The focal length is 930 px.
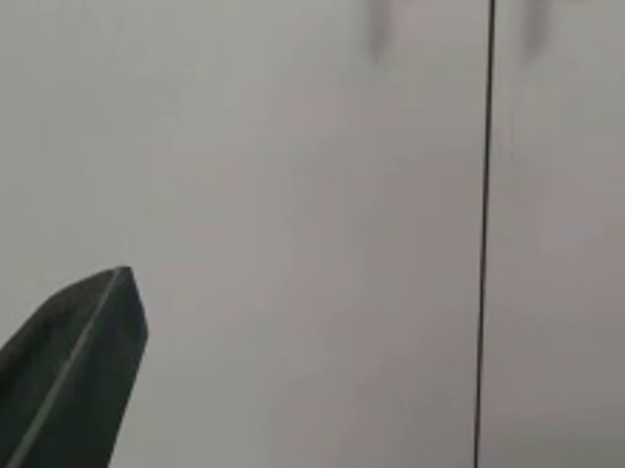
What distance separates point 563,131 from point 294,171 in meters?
0.16

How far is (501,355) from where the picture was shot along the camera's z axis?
2.017 feet

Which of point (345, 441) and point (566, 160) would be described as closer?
point (566, 160)

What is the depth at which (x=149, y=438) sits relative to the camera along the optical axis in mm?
712

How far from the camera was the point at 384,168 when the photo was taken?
539mm

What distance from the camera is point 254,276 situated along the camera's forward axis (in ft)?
1.97

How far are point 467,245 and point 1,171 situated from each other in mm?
281

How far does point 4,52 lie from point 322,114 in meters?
0.17

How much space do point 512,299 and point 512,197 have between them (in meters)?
0.08

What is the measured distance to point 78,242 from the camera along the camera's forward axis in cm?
60.2

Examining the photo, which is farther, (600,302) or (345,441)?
(345,441)

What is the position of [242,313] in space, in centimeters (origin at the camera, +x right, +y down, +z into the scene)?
(-4.6, 5.5, 62.1)

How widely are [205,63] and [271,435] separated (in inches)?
11.94

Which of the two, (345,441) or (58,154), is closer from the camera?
(58,154)

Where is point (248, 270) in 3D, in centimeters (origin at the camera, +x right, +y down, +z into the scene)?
(-4.0, 2.5, 59.8)

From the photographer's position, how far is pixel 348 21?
488 millimetres

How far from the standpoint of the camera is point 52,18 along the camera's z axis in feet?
1.69

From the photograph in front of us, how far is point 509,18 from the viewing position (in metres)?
0.47

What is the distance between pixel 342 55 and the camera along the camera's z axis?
501mm

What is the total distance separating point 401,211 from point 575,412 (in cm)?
21.3

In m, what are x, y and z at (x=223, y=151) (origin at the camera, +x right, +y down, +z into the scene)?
(-0.051, -0.045, 0.548)
